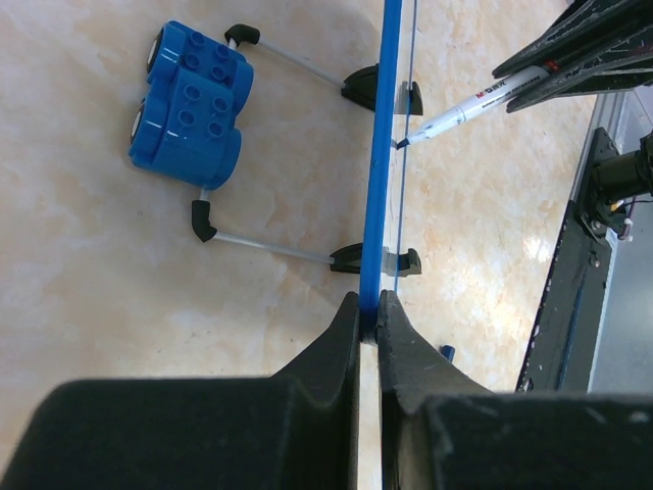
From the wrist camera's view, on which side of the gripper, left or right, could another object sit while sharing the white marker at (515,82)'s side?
right
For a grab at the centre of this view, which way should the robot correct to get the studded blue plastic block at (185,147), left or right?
left
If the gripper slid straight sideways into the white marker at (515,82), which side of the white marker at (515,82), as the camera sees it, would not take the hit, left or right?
right
